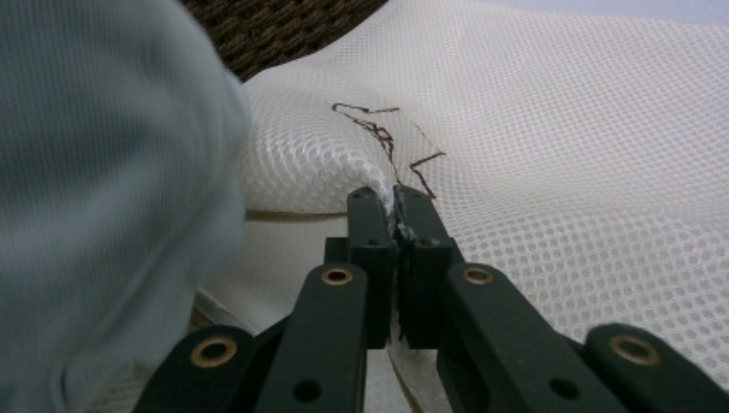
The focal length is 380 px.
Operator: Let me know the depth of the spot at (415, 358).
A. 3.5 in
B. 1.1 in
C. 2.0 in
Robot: A
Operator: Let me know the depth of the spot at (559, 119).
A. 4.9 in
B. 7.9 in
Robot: B
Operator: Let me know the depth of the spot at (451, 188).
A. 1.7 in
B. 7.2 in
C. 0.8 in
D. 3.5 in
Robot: B
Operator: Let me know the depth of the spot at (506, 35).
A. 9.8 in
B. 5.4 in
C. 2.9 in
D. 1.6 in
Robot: A
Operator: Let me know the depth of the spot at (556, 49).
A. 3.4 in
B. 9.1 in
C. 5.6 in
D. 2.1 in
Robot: B
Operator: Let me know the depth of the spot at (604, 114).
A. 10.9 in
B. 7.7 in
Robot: B
